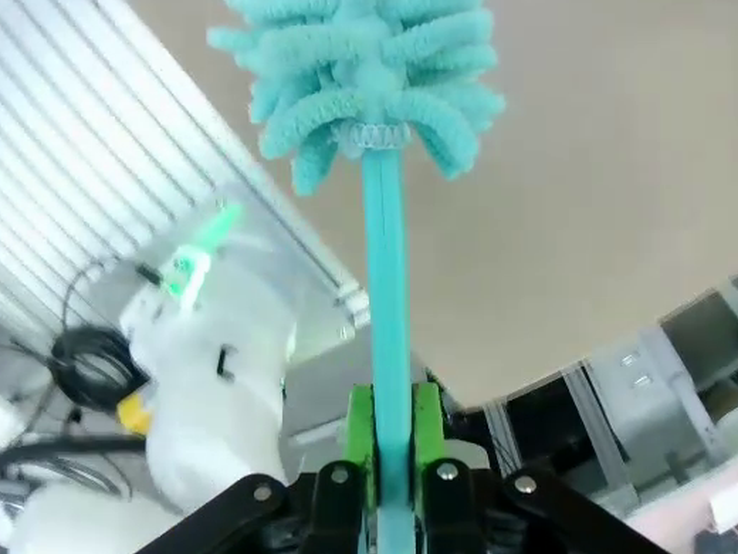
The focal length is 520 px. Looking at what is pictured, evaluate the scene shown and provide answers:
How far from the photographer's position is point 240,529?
8.7 centimetres

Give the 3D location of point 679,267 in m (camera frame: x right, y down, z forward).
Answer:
(0.270, -0.007, 0.396)

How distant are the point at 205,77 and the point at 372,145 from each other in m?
0.246

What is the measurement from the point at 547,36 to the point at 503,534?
29.3cm

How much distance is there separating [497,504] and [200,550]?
58 mm

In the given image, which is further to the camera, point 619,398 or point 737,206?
point 619,398

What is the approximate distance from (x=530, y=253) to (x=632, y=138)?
0.119m

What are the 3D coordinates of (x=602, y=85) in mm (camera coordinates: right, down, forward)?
(157, -126, 306)

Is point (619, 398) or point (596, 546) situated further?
point (619, 398)

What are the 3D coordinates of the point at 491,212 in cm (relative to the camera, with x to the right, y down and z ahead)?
(9.0, -4.7, 36.9)

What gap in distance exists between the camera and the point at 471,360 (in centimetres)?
46.4

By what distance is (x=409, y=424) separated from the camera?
0.119 m

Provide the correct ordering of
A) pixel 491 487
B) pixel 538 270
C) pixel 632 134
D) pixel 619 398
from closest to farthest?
pixel 491 487 < pixel 632 134 < pixel 538 270 < pixel 619 398

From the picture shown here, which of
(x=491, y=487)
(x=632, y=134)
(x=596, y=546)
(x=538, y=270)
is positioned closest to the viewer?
(x=596, y=546)

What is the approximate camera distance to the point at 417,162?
13.56 inches

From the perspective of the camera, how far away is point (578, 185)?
13.88 inches

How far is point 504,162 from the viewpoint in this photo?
344 mm

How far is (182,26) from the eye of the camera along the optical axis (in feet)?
0.937

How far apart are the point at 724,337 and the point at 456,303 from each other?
183.9 centimetres

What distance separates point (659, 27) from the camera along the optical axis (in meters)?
0.278

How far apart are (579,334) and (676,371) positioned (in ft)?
4.327

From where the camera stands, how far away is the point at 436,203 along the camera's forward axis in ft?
1.197

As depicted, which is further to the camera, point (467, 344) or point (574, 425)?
point (574, 425)
